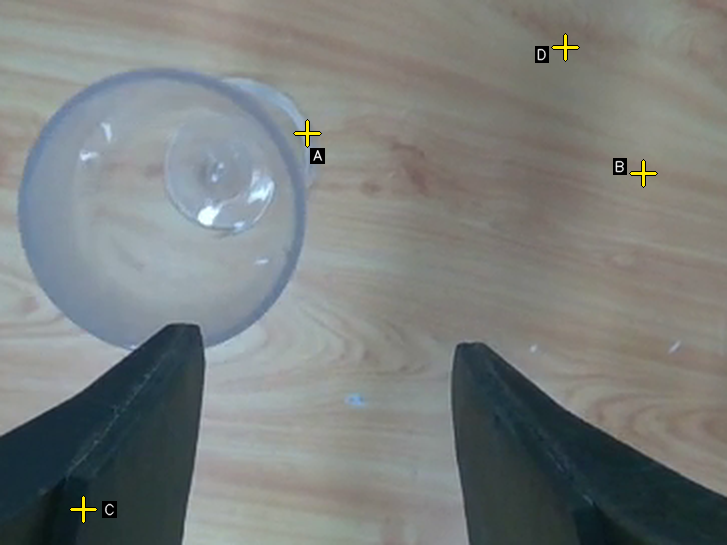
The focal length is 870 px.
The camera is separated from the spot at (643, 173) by 37.9 cm.
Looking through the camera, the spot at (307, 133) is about 36.3 cm away.
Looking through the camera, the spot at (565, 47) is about 36.6 cm away.
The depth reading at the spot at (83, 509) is 7.9 cm.
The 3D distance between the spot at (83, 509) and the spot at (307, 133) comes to 29.6 cm.
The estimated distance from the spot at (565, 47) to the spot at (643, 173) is 6.5 cm.
